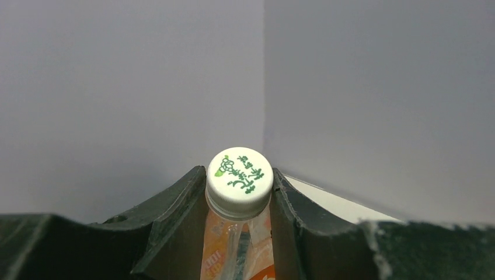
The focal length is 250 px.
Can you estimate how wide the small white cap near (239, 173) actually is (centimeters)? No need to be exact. Around 3 cm, I'd say.
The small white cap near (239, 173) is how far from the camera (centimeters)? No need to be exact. Approximately 12 cm.
